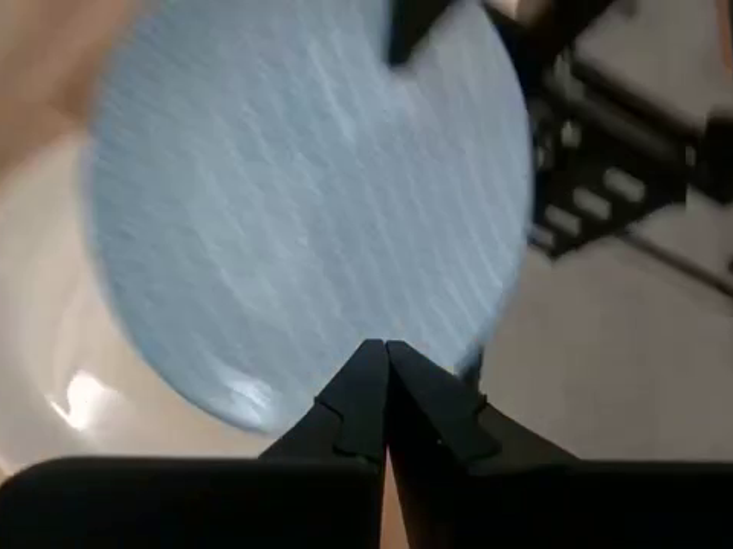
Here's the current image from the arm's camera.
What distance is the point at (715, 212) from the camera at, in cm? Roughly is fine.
195 cm
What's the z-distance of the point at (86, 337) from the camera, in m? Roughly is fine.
0.23 m
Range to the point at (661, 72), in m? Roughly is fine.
2.17 m
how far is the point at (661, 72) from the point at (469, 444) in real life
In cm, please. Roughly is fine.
259 cm
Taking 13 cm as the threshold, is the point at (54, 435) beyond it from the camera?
yes
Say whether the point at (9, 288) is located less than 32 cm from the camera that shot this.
yes
